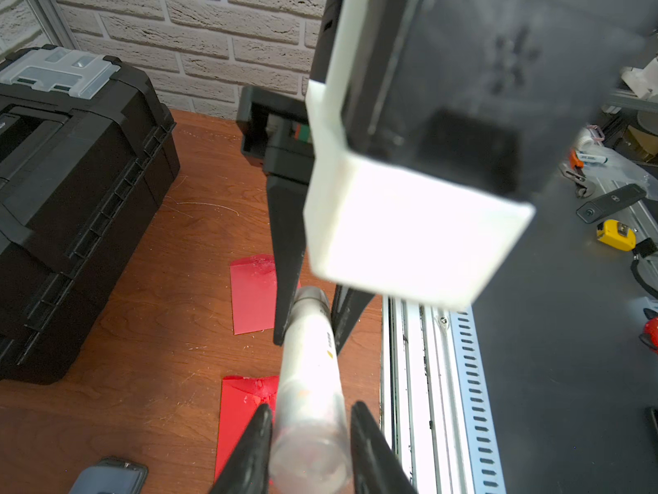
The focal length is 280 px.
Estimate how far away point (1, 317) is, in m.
0.255
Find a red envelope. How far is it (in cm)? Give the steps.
Location: (252, 271)
Endpoints: (251, 256), (256, 331)
Size in the image = √((256 - 251)² + (331 - 256)²) = 75 px
Actual size ≈ 11.7 cm
Depth = focal length × actual size / size in the image = 280 × 11.7 / 75 = 43.7 cm
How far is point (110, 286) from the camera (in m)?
0.399
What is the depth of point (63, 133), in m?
0.330
